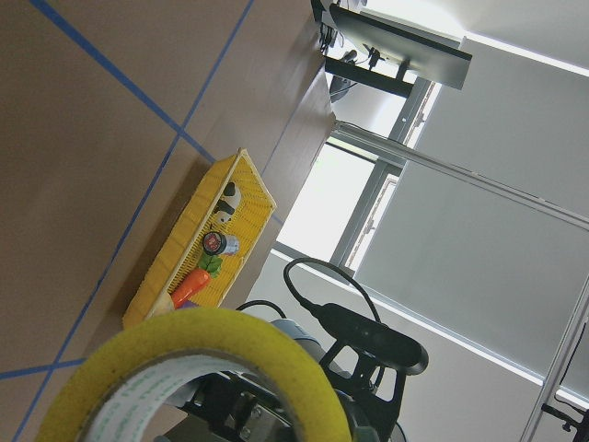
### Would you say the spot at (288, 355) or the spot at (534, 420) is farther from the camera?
spot at (534, 420)

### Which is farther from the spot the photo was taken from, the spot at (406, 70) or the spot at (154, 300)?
spot at (406, 70)

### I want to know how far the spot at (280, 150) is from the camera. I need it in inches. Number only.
42.9

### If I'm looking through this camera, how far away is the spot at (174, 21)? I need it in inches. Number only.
21.5

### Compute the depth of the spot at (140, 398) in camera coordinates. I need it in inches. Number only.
4.9

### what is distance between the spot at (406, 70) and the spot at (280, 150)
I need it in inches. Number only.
15.2

